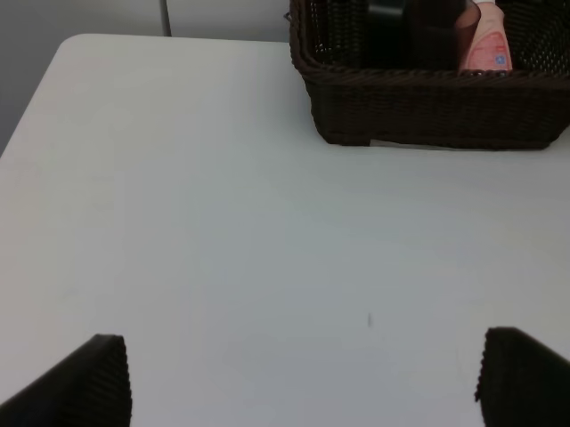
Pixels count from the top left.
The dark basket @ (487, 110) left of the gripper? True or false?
False

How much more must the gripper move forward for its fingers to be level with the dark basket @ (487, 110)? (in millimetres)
Looking down the gripper's axis, the fingertips are behind the dark basket @ (487, 110) by 382 mm.

